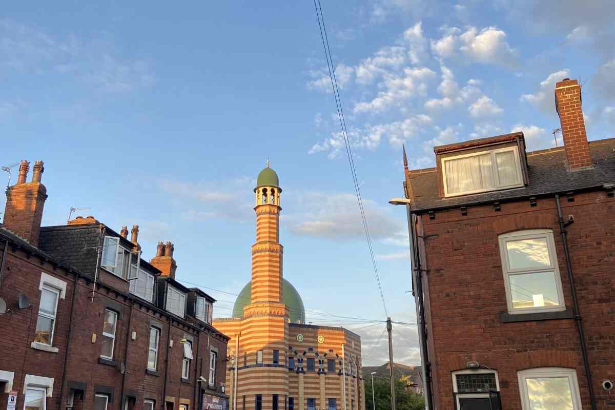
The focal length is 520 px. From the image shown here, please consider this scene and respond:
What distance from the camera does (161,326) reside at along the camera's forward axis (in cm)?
2475

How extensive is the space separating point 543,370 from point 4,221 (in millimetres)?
18997

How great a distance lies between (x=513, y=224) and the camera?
575 inches

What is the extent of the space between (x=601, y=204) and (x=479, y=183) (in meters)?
3.43

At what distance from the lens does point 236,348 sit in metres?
62.1

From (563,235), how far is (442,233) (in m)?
3.20

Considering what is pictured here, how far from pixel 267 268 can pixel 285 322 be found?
6.53 meters

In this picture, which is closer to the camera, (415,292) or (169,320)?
(415,292)

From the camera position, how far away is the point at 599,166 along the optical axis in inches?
607

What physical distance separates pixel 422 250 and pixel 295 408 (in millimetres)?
51424

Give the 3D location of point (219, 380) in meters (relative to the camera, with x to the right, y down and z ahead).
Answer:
(-5.36, 10.62, 31.64)

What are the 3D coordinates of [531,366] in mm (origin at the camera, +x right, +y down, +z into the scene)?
(5599, 4047, 13055)

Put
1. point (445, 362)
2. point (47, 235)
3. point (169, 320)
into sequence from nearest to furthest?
point (445, 362), point (47, 235), point (169, 320)

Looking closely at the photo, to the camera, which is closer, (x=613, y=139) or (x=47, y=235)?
(x=613, y=139)

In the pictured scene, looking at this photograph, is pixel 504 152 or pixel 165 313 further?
pixel 165 313

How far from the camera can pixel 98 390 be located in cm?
1934

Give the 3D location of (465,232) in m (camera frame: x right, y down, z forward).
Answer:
(4.58, 0.81, 15.10)

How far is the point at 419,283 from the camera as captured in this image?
15.6 meters

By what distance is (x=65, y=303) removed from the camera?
18078 millimetres

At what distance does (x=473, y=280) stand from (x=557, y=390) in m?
3.36

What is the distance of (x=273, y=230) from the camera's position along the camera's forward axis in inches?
2416

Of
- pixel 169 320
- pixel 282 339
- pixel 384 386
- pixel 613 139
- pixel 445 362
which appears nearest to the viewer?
pixel 445 362

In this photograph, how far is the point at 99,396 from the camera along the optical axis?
19.7 m
